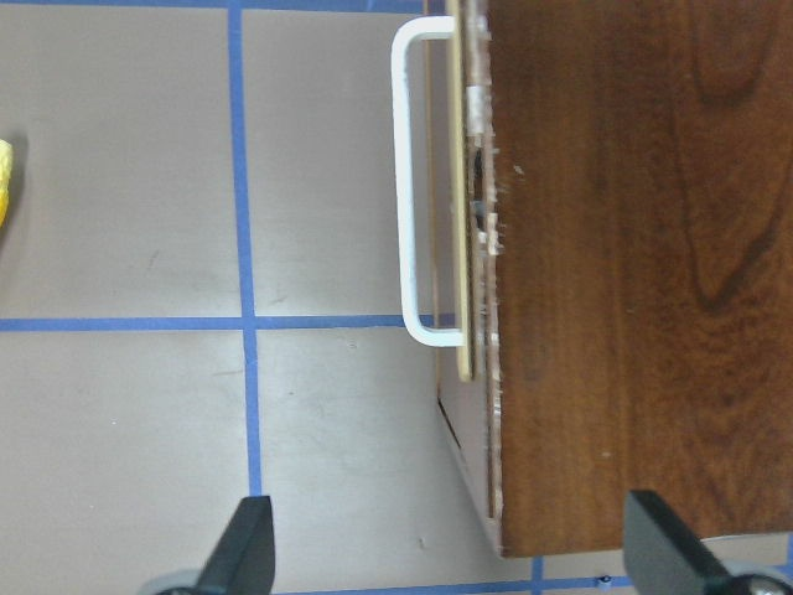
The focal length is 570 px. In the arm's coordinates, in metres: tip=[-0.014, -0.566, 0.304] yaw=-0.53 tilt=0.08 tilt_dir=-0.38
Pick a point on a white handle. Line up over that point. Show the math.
White handle: pixel (428, 27)
Where the gripper would land: (386, 333)
Gap right in the image ≈ 0.015 m
Gap up in the image ≈ 0.179 m
Image right, in the arm's axes = (cos(yaw), sin(yaw)) = (cos(-0.53), sin(-0.53)) = (0.863, -0.506)
Image up, in the arm's axes = (-sin(yaw), cos(yaw)) = (0.506, 0.863)
Move = gap right * image right + gap up * image up = 0.015 * (0.863, -0.506) + 0.179 * (0.506, 0.863) = (0.104, 0.147) m
New position = tip + move = (-0.014, -0.566) + (0.104, 0.147) = (0.090, -0.419) m
Length of the move = sqrt(0.104^2 + 0.147^2) = 0.180 m
Lined up before moving (within 0.02 m)? 0.180 >= 0.02, so no
